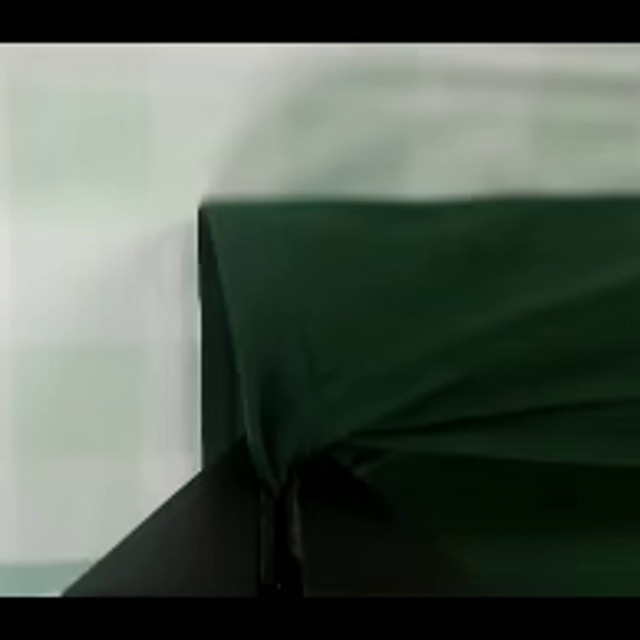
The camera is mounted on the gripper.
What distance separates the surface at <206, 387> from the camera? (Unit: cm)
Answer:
Approx. 25.3 centimetres
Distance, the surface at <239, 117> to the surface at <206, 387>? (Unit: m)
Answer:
Approx. 0.085 metres
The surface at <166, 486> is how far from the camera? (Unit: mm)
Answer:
Approx. 262 millimetres
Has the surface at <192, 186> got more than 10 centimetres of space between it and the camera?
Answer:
Yes
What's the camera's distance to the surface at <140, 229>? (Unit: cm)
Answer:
Approx. 23.7 centimetres
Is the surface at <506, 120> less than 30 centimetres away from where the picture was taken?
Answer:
Yes
